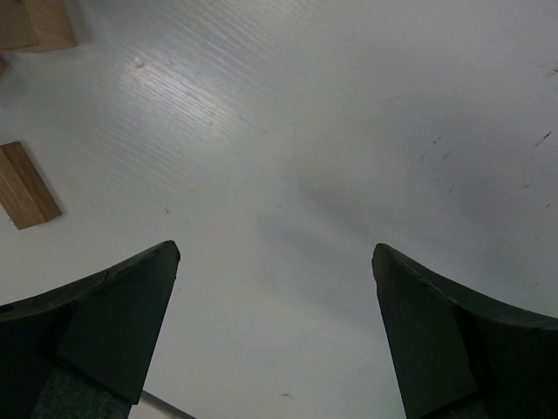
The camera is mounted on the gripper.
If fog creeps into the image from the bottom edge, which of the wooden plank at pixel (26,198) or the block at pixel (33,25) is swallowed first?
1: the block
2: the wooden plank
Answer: 2
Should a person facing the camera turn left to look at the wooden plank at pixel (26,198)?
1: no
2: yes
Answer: 1
